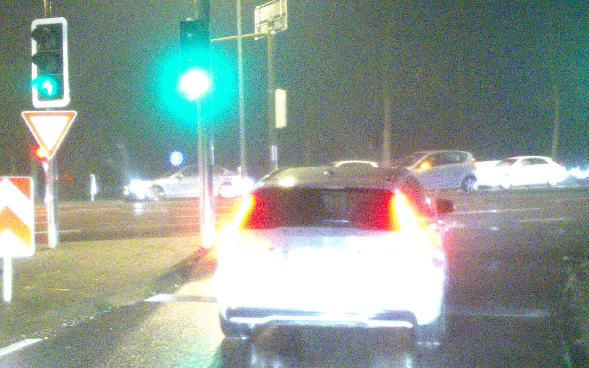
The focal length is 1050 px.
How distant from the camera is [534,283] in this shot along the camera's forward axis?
1246cm

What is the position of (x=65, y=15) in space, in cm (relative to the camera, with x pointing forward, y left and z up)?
(1541, 332, 240)

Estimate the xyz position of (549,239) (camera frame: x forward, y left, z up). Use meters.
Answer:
(17.91, -4.38, -1.00)

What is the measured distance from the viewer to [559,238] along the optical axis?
18294 millimetres

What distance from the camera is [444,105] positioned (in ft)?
211

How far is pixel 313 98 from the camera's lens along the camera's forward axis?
64086mm

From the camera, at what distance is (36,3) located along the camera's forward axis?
15.2m

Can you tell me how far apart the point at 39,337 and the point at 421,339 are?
3.57 metres

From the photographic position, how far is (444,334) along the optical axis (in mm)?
8056

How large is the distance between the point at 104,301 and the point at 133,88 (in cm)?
5128

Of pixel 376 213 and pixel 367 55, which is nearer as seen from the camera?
pixel 376 213

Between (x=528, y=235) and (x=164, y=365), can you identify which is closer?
(x=164, y=365)

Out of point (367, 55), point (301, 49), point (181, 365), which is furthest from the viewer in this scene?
point (301, 49)

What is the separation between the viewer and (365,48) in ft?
166

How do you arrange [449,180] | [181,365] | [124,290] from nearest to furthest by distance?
1. [181,365]
2. [124,290]
3. [449,180]

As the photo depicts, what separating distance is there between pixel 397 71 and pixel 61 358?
43720 mm

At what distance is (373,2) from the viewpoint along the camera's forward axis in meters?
52.7

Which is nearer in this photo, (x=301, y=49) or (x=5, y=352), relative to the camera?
(x=5, y=352)

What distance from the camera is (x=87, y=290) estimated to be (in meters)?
11.1

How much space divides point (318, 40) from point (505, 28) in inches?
463

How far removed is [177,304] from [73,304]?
1235mm

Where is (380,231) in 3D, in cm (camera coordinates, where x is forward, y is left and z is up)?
(766, -64, -37)

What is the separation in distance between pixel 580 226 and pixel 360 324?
14.0 m
